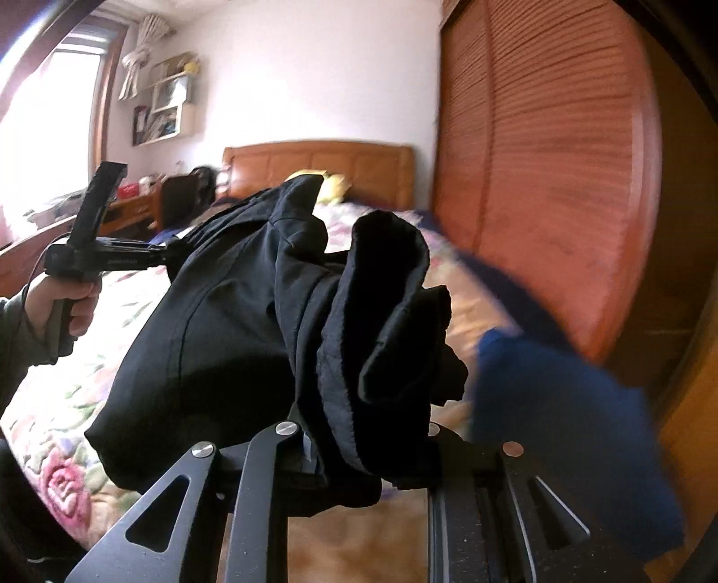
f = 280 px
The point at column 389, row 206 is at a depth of 179.0 cm.
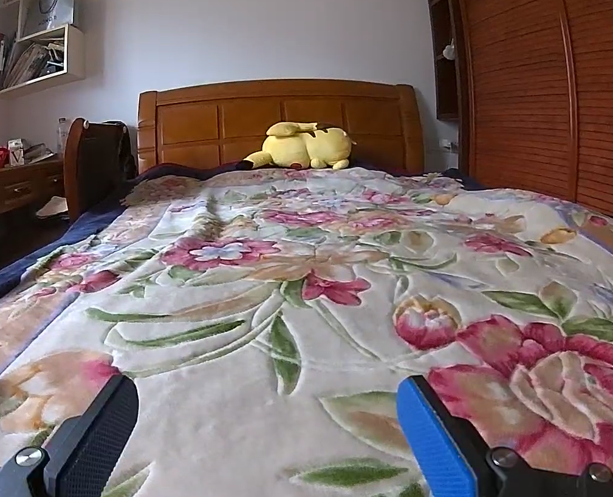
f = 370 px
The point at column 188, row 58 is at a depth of 165.0 cm.
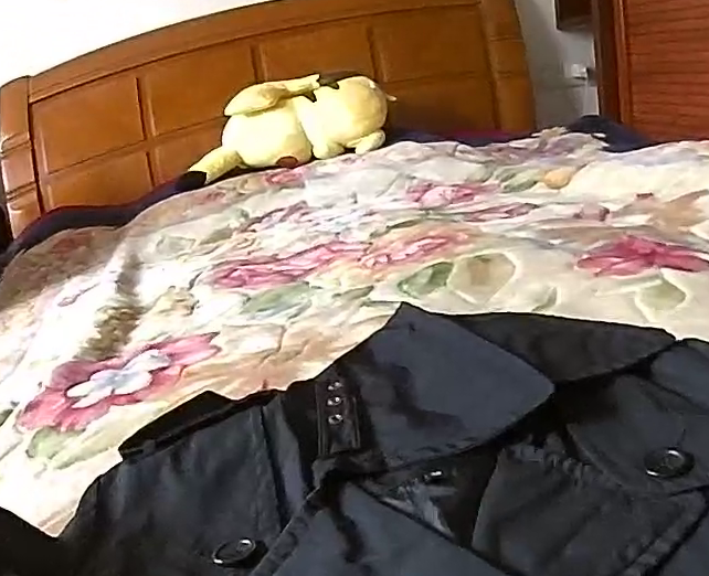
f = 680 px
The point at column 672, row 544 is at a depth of 23.9 cm.
